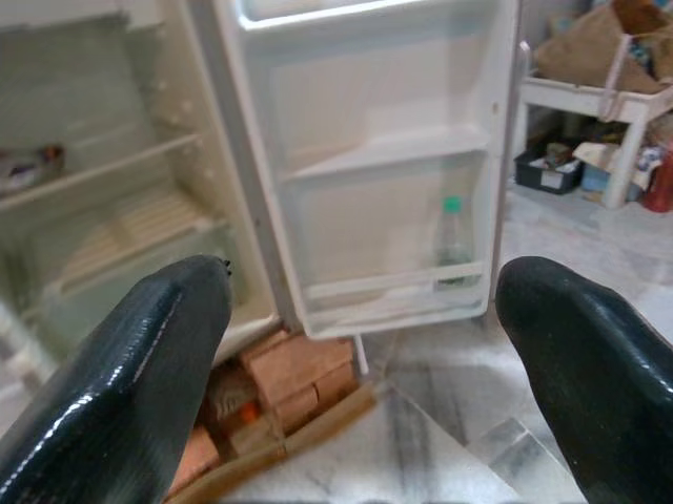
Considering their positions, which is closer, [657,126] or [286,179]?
[286,179]

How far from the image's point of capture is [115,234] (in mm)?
817

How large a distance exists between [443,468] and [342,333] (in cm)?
35.3

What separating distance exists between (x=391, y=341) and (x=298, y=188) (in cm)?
61.6

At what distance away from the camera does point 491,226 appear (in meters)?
0.71

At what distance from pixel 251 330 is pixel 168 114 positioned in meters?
0.46

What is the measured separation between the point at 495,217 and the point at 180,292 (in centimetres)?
68.9

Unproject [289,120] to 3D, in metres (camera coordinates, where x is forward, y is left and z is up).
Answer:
(0.634, 0.074, 0.195)

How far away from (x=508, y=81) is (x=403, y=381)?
0.71m

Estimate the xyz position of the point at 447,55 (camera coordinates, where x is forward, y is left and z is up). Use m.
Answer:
(0.592, -0.150, 0.273)

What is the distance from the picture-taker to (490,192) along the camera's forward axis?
2.204ft

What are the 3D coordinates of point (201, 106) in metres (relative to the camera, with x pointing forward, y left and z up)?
(0.668, 0.216, 0.227)

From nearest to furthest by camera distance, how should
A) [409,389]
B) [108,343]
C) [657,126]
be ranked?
[108,343] < [409,389] < [657,126]

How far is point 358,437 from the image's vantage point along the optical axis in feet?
3.06

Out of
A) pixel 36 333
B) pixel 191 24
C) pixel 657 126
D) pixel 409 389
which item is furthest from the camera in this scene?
pixel 657 126

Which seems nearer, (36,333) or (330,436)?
(36,333)

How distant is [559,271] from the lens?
8.3cm

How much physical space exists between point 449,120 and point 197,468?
805mm

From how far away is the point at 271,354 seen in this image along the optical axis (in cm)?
90.7

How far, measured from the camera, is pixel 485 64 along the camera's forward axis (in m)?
0.59

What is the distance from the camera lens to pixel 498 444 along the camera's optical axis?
0.88 m

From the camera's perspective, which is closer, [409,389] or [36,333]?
[36,333]

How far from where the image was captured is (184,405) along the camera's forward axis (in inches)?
2.96
